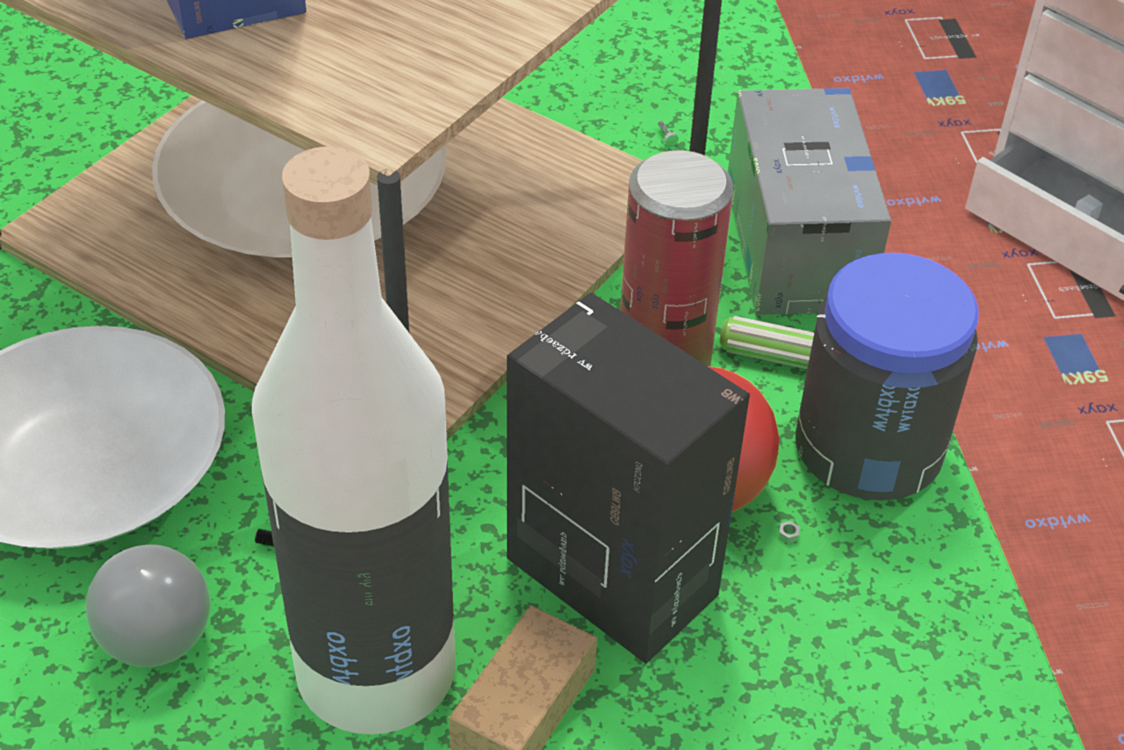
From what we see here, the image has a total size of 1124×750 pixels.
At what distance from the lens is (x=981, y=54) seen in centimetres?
254.8

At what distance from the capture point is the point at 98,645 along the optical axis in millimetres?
792

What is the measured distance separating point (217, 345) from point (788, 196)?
0.330m

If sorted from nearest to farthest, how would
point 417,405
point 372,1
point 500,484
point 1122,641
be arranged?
point 417,405 → point 372,1 → point 500,484 → point 1122,641

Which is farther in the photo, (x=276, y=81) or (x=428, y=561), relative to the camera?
(x=276, y=81)

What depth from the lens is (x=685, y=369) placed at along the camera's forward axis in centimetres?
72.2

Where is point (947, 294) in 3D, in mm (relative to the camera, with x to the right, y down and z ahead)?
(190, -40, 813)

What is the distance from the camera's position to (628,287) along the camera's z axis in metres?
0.874

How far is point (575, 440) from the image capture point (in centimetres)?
72.5

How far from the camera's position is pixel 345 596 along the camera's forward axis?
2.248 ft

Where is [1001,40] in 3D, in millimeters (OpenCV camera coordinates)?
(685, -521, 2575)

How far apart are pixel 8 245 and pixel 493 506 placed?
13.64 inches

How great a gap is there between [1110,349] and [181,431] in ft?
5.019

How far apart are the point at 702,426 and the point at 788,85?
47.8 centimetres

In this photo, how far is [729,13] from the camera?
3.845 ft

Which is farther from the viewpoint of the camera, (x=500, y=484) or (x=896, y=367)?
(x=500, y=484)

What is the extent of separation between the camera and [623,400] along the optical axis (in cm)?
70.8
